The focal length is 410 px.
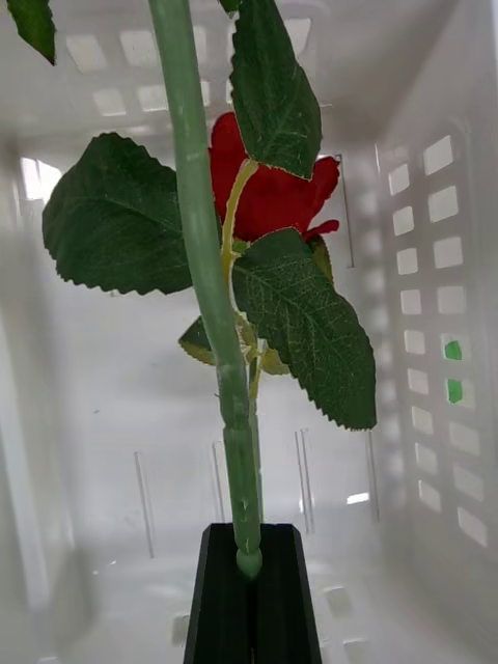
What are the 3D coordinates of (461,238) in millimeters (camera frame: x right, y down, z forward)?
(108, -47, 201)

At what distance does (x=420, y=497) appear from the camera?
0.876 ft

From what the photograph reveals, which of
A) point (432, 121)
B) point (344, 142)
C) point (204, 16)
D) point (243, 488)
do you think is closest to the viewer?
point (243, 488)

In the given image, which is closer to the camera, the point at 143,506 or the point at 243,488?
the point at 243,488

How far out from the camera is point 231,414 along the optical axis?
0.09m

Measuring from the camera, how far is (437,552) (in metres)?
0.25

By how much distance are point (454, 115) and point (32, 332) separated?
0.859 feet

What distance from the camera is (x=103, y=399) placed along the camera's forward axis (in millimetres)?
263

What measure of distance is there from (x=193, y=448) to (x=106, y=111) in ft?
0.69

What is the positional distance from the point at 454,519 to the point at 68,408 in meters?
0.24

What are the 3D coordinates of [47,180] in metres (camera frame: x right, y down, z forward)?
(-0.122, -0.096, 0.252)

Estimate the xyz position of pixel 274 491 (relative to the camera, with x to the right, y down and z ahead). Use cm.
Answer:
(2.1, 10.6, 27.4)

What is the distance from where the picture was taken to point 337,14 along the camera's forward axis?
183 mm

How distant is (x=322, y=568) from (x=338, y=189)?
25.6 centimetres

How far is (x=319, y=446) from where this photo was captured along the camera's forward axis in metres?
0.27

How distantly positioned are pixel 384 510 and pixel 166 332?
0.631 feet

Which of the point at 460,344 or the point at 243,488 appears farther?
the point at 460,344

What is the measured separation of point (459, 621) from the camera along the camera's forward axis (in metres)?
0.23

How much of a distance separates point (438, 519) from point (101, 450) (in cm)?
21.7

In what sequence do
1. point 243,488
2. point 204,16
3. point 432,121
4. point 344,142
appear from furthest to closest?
point 344,142
point 432,121
point 204,16
point 243,488

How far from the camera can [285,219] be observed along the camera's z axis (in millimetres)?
209

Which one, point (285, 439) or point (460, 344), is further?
point (285, 439)

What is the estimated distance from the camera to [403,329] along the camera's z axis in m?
0.26
